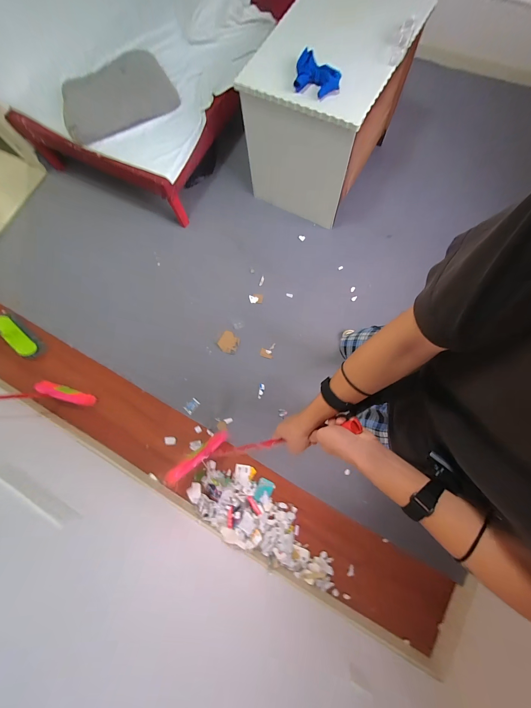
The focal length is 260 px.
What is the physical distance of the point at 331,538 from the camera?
131.2cm

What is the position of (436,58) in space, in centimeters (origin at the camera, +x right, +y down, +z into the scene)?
(112.7, -194.9, 173.4)

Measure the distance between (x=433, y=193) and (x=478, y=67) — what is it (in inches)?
29.68

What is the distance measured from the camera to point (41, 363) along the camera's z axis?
5.442ft

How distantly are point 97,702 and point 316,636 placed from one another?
2.439 ft

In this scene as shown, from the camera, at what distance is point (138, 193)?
2037mm

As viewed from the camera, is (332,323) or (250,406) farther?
(332,323)

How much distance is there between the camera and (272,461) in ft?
4.642

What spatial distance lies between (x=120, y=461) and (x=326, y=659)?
1.215 metres

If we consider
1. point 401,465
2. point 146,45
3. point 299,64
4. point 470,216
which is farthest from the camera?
point 470,216

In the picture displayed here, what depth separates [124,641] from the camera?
68.6cm

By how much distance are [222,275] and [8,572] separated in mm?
1503

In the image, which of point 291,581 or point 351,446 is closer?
point 351,446

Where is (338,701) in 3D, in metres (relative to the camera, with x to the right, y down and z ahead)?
(0.220, 1.043, 0.791)

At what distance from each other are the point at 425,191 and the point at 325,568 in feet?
8.394

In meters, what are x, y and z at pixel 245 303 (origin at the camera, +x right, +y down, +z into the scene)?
(-0.124, -0.314, 1.627)

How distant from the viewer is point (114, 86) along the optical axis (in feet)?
4.880

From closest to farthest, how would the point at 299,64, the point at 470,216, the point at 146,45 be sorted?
the point at 299,64 < the point at 146,45 < the point at 470,216

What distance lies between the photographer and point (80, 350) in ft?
5.414

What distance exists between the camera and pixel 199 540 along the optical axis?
3.785ft

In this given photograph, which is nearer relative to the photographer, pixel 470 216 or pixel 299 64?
pixel 299 64

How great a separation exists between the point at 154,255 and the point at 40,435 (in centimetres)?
115.0

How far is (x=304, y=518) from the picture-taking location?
4.388 feet
